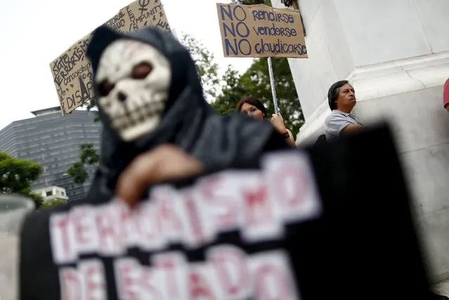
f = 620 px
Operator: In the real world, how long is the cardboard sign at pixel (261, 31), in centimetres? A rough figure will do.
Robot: 59cm.
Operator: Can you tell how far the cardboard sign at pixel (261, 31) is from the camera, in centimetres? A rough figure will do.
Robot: 431cm.
